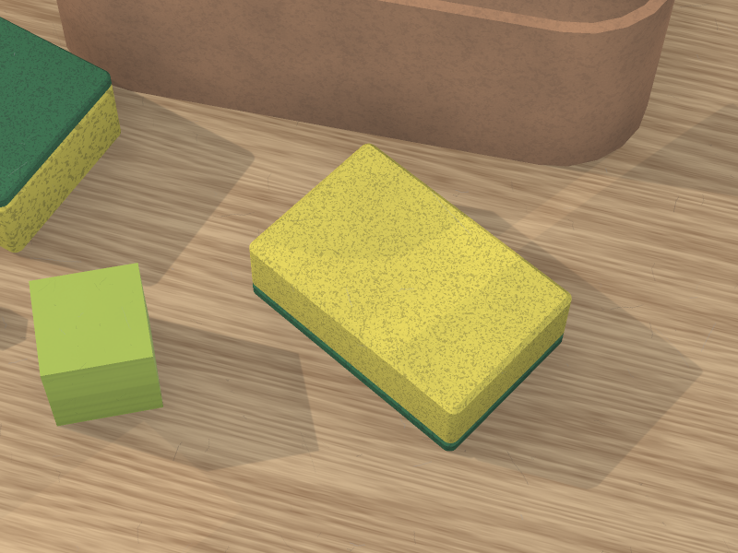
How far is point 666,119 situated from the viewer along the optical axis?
705 millimetres

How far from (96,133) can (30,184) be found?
0.042 meters

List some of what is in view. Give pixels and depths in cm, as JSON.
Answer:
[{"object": "sponge", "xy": [409, 295], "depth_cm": 61.8}]

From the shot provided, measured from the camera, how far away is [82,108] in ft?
2.148

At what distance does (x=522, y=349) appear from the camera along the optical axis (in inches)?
23.98

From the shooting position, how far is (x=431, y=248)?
62.9cm

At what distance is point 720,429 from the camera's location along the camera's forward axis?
62.9cm

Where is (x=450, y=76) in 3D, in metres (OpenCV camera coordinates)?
(0.032, -0.079, 0.654)

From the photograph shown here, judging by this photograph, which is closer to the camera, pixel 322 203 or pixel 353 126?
pixel 322 203

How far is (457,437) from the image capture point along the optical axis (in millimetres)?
613

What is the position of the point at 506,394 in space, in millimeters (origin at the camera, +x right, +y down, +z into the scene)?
(52, 45, 631)

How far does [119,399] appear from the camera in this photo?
618 mm

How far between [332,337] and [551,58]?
5.31 inches

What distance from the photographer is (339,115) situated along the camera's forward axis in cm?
69.2

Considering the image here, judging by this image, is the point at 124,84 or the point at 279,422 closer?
the point at 279,422

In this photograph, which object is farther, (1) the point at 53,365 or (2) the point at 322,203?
(2) the point at 322,203

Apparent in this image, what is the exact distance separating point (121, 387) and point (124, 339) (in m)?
0.021

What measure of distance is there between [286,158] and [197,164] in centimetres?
3.7
